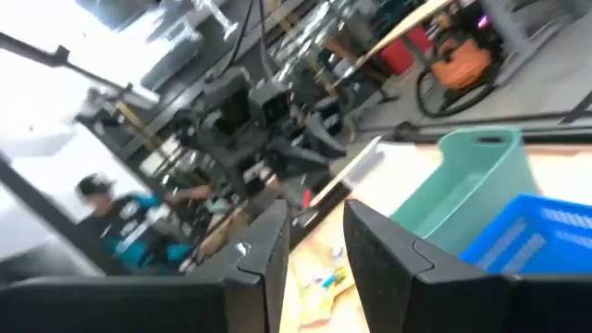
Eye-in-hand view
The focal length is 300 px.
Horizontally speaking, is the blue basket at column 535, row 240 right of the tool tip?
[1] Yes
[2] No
1
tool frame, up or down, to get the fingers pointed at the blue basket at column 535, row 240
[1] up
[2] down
2
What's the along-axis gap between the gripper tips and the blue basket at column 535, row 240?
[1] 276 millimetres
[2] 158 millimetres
2
